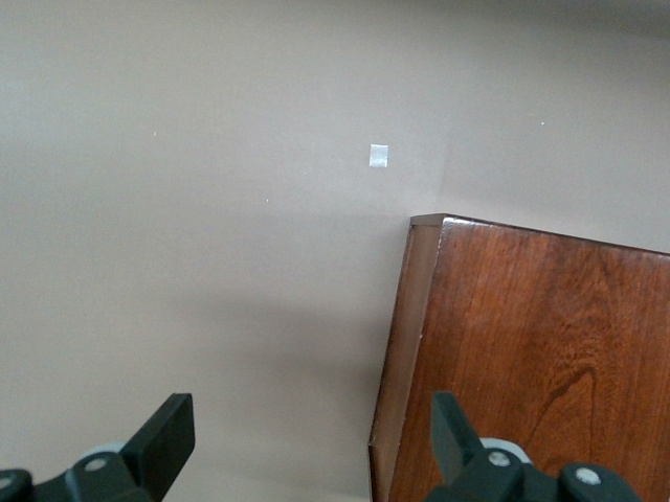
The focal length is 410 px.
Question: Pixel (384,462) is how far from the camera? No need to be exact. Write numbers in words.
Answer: forty-three centimetres

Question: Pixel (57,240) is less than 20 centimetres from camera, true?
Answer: no

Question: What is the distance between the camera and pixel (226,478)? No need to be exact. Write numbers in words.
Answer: sixty centimetres

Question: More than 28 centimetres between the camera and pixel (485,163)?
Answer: yes

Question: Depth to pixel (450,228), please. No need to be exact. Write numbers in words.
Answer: thirty-six centimetres

